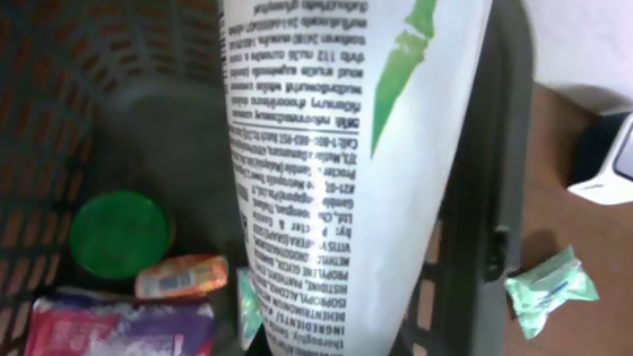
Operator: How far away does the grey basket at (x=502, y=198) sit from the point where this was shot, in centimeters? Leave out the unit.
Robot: 12.6
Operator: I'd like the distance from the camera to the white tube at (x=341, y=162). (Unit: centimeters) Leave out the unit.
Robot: 6.0
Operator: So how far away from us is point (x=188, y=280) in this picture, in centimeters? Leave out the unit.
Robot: 32.5
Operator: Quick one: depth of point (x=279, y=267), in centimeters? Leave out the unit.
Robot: 6.6
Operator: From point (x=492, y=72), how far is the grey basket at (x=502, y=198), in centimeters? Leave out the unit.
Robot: 5.1
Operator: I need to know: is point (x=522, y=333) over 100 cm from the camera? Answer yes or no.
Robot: No
